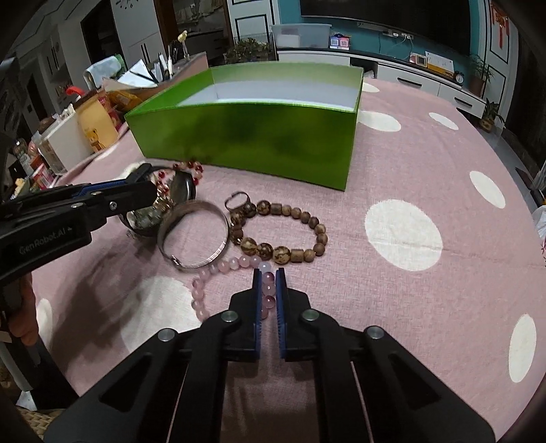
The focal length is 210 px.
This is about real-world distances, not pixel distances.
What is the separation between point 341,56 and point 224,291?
1852 millimetres

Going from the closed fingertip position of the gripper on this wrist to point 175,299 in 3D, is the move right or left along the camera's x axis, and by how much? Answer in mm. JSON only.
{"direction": "left", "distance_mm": 67}

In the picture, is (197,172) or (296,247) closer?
(296,247)

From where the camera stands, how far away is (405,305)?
10.8 centimetres

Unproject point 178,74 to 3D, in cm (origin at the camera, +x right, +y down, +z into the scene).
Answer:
(-22.1, -35.4, 37.8)

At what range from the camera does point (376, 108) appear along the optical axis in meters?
0.287

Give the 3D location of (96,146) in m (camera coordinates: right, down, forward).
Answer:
(-0.366, -0.158, 0.309)

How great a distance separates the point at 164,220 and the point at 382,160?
8.79 inches

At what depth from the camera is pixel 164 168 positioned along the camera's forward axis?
227 millimetres

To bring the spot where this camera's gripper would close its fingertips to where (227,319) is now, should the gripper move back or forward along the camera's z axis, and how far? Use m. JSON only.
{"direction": "back", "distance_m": 0.056}

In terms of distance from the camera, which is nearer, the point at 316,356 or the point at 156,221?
the point at 316,356

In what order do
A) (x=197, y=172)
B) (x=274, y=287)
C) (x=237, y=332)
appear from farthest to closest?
(x=197, y=172), (x=274, y=287), (x=237, y=332)

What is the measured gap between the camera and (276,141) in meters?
0.160

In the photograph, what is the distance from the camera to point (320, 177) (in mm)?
172

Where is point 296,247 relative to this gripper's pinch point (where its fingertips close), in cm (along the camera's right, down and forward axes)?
(1.7, -1.8, 1.6)

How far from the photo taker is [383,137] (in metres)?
0.227

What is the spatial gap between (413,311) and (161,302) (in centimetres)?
17.3

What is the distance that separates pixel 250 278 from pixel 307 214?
2.49 inches

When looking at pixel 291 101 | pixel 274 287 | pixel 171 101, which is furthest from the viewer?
pixel 291 101

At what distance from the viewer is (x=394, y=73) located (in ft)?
3.830

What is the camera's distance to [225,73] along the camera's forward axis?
0.310 meters

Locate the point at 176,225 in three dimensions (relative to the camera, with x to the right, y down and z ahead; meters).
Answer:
(-0.081, 0.003, 0.171)

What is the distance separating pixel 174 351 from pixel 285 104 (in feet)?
0.502

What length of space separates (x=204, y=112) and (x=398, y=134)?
24.7 cm

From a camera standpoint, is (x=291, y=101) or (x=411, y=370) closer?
(x=411, y=370)

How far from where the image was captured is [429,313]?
3.95 inches

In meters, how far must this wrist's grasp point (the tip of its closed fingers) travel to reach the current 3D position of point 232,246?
0.041
